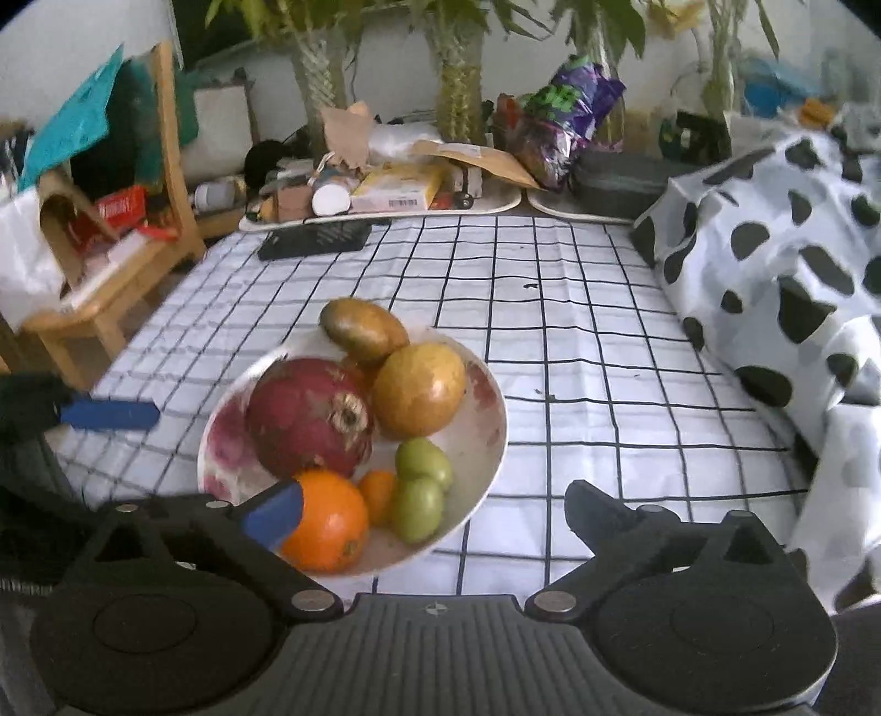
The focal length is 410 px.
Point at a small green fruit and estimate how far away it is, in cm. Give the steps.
Position in the image: (417, 458)
Opposite edges: (395, 453), (452, 470)
Apparent size = √((452 − 395)² + (470 − 453)²) = 59 px
Physical size ≈ 3.4 cm
Distance = focal length × physical size / apparent size = 410 × 3.4 / 59 = 23.6 cm
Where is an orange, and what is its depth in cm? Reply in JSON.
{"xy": [328, 540], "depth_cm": 17.8}
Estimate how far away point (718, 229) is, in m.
0.315
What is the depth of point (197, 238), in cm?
87.3
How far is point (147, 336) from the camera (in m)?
0.403
